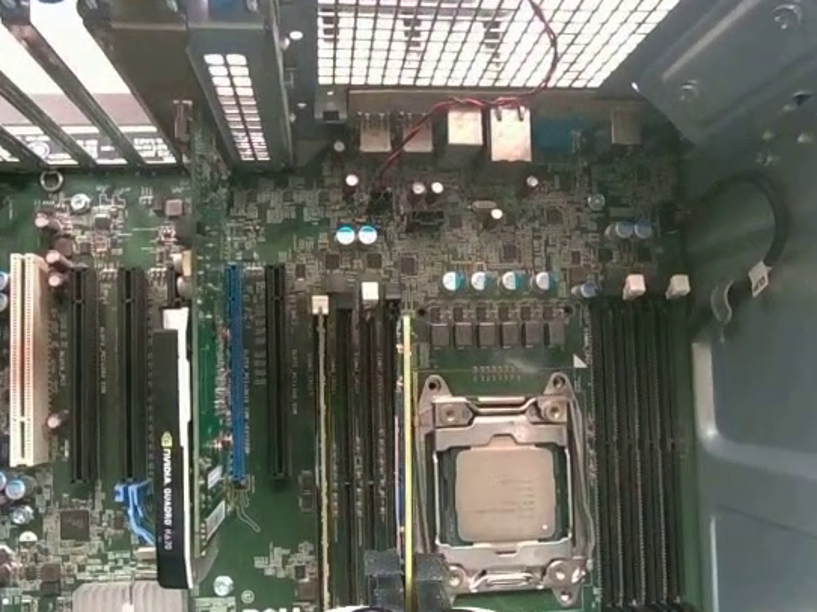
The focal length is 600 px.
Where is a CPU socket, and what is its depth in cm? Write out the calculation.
Position in the image: (508, 522)
Edge pixels: (501, 396), (511, 590)
Size in the image = √((511 - 501)² + (590 - 396)²) = 194 px
Physical size ≈ 8.4 cm
Depth = focal length × physical size / size in the image = 600 × 8.4 / 194 = 26.0 cm
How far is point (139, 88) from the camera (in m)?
0.18
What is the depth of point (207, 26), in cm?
15.4
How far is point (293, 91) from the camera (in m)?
0.23
